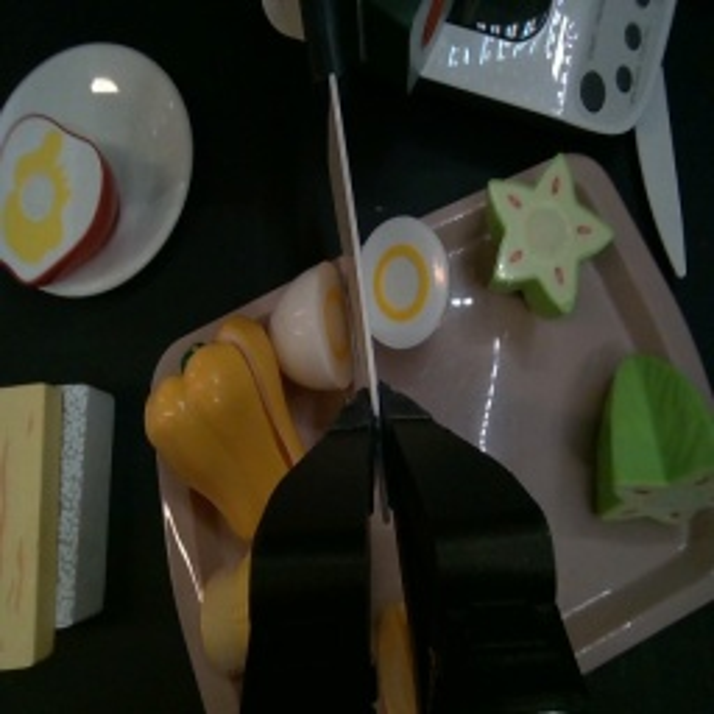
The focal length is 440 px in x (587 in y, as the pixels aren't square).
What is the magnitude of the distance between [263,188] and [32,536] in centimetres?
15.4

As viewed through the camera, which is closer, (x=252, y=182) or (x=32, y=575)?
(x=32, y=575)

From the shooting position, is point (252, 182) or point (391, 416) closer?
point (391, 416)

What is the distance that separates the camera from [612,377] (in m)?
0.200

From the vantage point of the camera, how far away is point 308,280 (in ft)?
0.589

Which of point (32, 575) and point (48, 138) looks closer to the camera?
point (32, 575)

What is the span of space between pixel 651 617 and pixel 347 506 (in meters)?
0.162

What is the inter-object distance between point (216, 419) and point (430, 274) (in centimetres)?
9.8

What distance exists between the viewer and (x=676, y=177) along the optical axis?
0.706 ft

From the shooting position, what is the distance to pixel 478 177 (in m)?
0.225

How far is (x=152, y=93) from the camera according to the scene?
9.10 inches

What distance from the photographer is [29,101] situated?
0.764ft

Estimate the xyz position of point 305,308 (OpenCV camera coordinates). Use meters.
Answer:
(-0.020, -0.015, 0.175)

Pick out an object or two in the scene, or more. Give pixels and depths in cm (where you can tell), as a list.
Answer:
- yellow pepper (224, 419): 15.9 cm
- knife (330, 168)
- star fruit slice (550, 224): 18.6 cm
- pink tray (517, 363): 20.3 cm
- plate (152, 146): 23.0 cm

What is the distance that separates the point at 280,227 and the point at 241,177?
3.1 cm

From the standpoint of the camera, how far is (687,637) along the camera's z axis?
181 mm

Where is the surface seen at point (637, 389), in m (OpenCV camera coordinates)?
(0.115, 0.009, 0.177)

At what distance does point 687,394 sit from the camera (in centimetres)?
16.4
